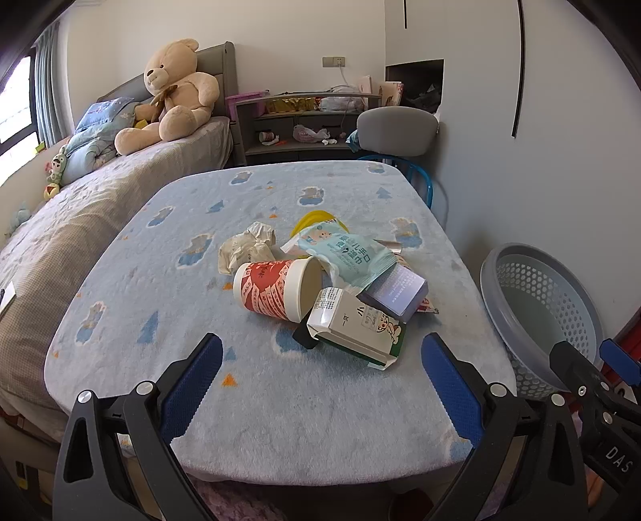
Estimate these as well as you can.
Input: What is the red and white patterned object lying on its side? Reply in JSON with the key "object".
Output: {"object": "paper cup"}
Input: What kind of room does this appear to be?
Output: A bedroom
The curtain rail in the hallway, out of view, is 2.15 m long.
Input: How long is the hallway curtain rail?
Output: 2.15 m
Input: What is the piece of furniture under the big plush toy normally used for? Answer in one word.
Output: Sleeping
Input: Guess how far the blue-blanketed table seen at (x=168, y=313) is from the lens.
Output: Approx. 273 mm
Input: depth from camera for the large teddy bear seen at (x=172, y=96)
Output: Approx. 1057 mm
